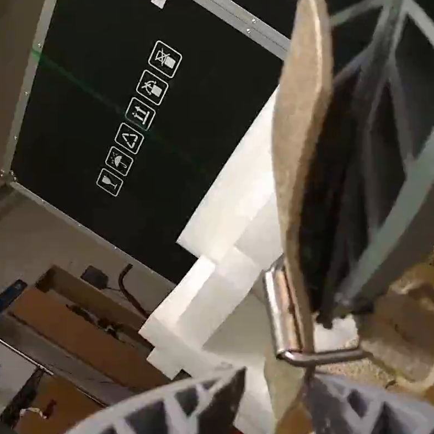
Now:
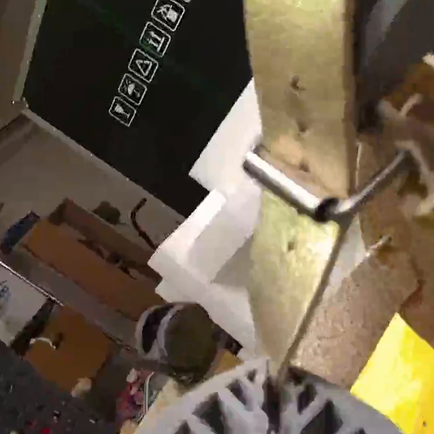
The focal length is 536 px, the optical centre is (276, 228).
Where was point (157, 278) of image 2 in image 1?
[149, 346]
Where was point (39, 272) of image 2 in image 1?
[28, 339]
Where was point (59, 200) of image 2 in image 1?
[46, 266]
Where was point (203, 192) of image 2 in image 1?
[192, 258]
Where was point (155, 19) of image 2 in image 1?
[139, 94]
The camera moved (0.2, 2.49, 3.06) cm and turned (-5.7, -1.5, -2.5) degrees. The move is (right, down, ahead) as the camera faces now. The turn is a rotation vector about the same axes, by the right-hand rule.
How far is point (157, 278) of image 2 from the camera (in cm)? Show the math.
Match in image 1: (149, 346)
Lens distortion: small
Corrected for the turn = (149, 346) rotated by (5.7, 1.5, 2.5) degrees = (162, 285)
Shift in y = 285 - 278 = 7 px, too small to triangulate
Depth ≈ 311.9 cm
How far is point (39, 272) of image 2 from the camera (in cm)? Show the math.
Match in image 1: (28, 339)
Lens distortion: too large to triangulate
Depth ≈ 272.9 cm
